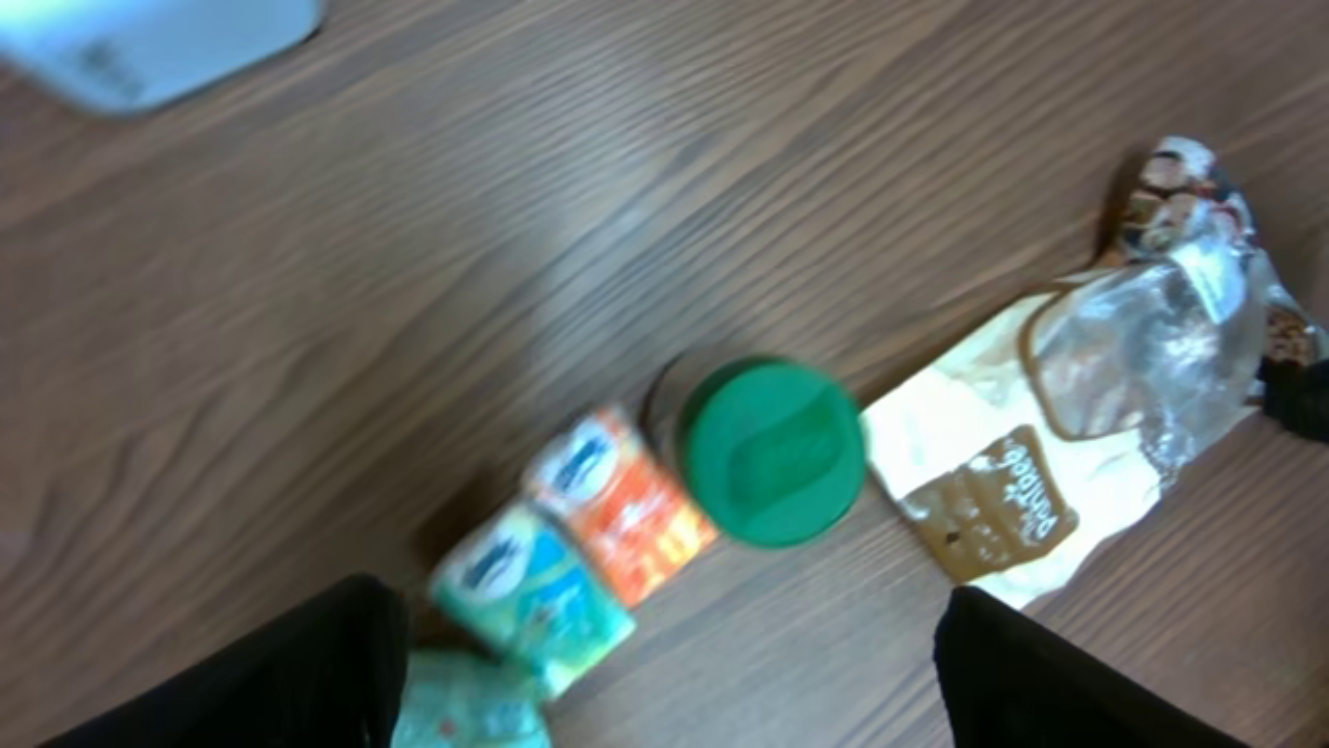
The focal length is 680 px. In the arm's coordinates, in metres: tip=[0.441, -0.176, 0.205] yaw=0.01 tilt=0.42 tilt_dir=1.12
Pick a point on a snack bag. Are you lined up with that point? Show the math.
Snack bag: pixel (597, 478)
Where the gripper would land: (575, 418)
Error right in the picture ~ 0.008 m
Error up in the picture ~ -0.023 m
Picture right, in the arm's axes = (cos(yaw), sin(yaw)) = (cos(0.01), sin(0.01)) = (1.000, 0.010)
Picture up, in the arm's axes = (-sin(yaw), cos(yaw)) = (-0.010, 1.000)
Move = error right * picture right + error up * picture up = 0.008 * (1.000, 0.010) + (-0.023) * (-0.010, 1.000) = (0.008, -0.023) m
Target = tip + move = (0.441, -0.176) + (0.008, -0.023) = (0.449, -0.199) m
Length of the move = sqrt(0.008**2 + (-0.023)**2) = 0.024 m
Lined up (within 0.02 m)? 0.024 >= 0.02, so no
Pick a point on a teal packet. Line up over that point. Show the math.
Teal packet: pixel (520, 589)
Where the gripper would land: (575, 418)
Error right in the picture ~ -0.024 m
Error up in the picture ~ -0.069 m
Picture right, in the arm's axes = (cos(yaw), sin(yaw)) = (cos(0.01), sin(0.01)) = (1.000, 0.010)
Picture up, in the arm's axes = (-sin(yaw), cos(yaw)) = (-0.010, 1.000)
Move = error right * picture right + error up * picture up = -0.024 * (1.000, 0.010) + (-0.069) * (-0.010, 1.000) = (-0.023, -0.069) m
Target = tip + move = (0.441, -0.176) + (-0.023, -0.069) = (0.418, -0.245) m
Length of the move = sqrt((-0.023)**2 + (-0.069)**2) = 0.073 m
Lined up before the move (within 0.02 m)? 0.073 >= 0.02, so no
